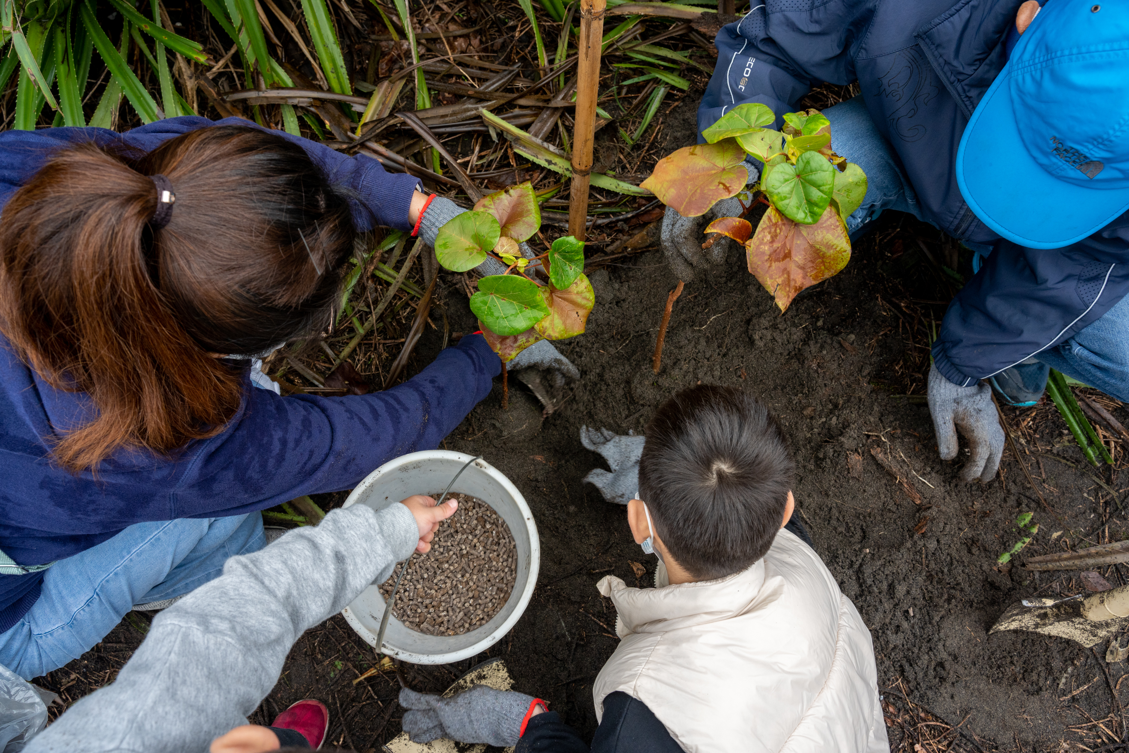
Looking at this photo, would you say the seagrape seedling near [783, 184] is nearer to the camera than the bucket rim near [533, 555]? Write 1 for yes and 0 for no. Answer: 1
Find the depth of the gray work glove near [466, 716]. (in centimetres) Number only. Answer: 103.4
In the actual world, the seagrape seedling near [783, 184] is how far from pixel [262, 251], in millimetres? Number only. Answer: 516
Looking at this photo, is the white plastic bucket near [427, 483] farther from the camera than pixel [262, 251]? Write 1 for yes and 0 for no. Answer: 1
